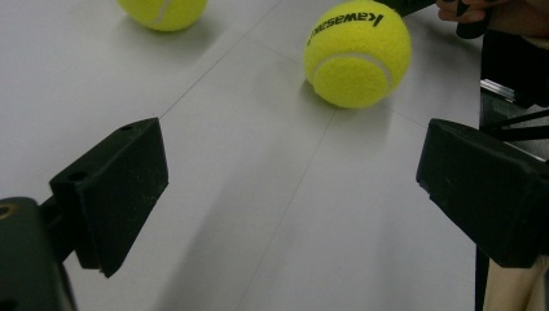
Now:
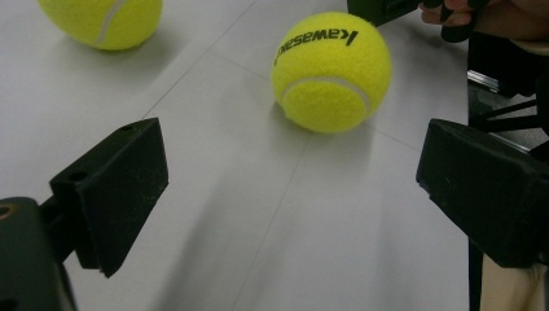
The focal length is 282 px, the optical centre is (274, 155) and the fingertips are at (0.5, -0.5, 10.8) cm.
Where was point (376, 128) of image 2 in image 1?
[394, 110]
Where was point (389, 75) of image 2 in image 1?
[409, 56]
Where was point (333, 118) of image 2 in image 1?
[358, 91]
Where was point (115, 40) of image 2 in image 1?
[170, 21]
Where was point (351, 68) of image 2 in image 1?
[377, 45]
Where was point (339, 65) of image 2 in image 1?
[367, 43]
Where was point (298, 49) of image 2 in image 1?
[330, 30]
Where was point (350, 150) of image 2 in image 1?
[370, 128]
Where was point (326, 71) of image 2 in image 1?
[355, 48]
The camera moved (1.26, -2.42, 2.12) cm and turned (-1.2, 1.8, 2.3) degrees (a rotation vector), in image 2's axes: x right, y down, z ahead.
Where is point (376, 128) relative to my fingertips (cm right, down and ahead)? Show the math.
Match in image 1: (394, 110)
Lens distortion: small
Corrected for the turn = (394, 110) rotated by (1.2, -1.8, -2.3) degrees = (382, 100)
Shift in y = 100 − 128 = -28 px
Pixels from centre = 100 − 155 = -55 px
Depth = (focal length × move down − pixels from centre × move ahead) ÷ shift = (282 × (-2.42) − (-55) × 2.12) ÷ (-28) = (-682.44 − (-116.6)) ÷ (-28) = -565.84 ÷ (-28) = 20.2 cm
Right of the camera = (x − centre x) × depth ÷ focal length = (376 − 274) × 20.2 ÷ 282 = 7.3 cm
Down from the camera = (y − centre y) × depth ÷ focal length = (128 − 155) × 20.2 ÷ 282 = -1.9 cm
Offset = (right, down, depth) − fingertips = (7.3, -1.9, 20.2) − (0.5, -0.5, 10.8) = (6.8, -1.4, 9.4) cm
Between the fingers? no
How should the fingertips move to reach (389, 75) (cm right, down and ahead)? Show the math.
Match in image 1: (409, 56)
Lens distortion: small
Corrected for the turn = (409, 56) rotated by (1.2, -1.8, -2.3) degrees = (395, 46)
Shift in y = 46 − 75 = -29 px
Pixels from centre = 46 − 155 = -109 px
Depth = (focal length × move down − pixels from centre × move ahead) ÷ shift = (282 × (-2.42) − (-109) × 2.12) ÷ (-29) = (-682.44 − (-231.08)) ÷ (-29) = -451.36 ÷ (-29) = 15.6 cm
Right of the camera = (x − centre x) × depth ÷ focal length = (389 − 274) × 15.6 ÷ 282 = 6.4 cm
Down from the camera = (y − centre y) × depth ÷ focal length = (75 − 155) × 15.6 ÷ 282 = -4.4 cm
Offset = (right, down, depth) − fingertips = (6.4, -4.4, 15.6) − (0.5, -0.5, 10.8) = (5.9, -3.9, 4.8) cm
Between the fingers? no
